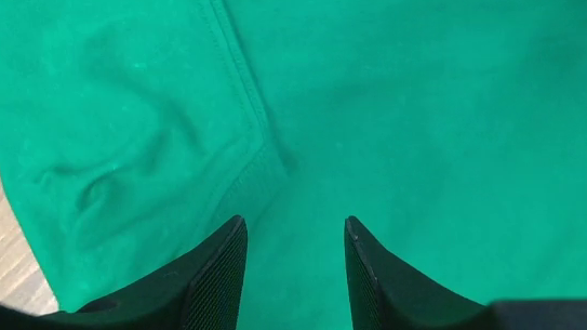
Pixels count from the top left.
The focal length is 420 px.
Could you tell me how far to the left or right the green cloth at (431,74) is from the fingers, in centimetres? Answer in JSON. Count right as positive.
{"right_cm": 7.3}
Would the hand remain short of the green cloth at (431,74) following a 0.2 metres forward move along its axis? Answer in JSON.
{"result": false}
